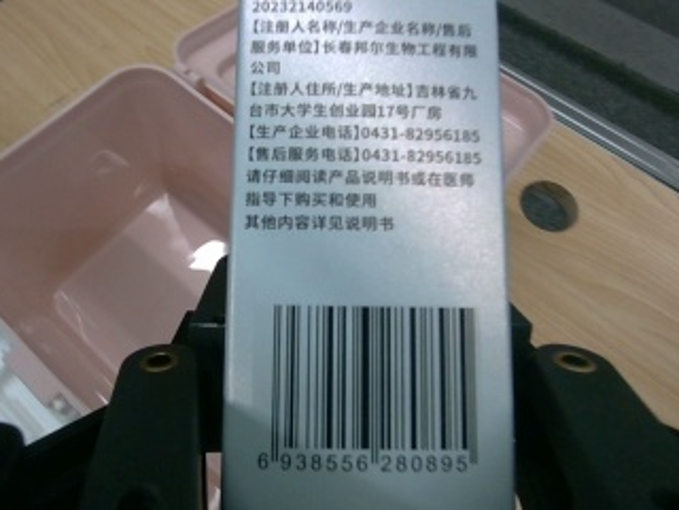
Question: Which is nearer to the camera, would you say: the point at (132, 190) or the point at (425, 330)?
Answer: The point at (425, 330).

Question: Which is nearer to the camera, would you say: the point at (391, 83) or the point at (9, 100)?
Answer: The point at (391, 83).

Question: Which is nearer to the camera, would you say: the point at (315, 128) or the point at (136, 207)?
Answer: The point at (315, 128).

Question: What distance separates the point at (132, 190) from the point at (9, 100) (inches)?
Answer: Approximately 7.2 inches.

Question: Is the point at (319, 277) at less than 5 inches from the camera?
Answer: Yes.

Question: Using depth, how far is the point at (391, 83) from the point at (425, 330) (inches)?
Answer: Approximately 1.6 inches.

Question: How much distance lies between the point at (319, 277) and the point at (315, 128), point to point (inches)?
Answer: Approximately 0.9 inches.

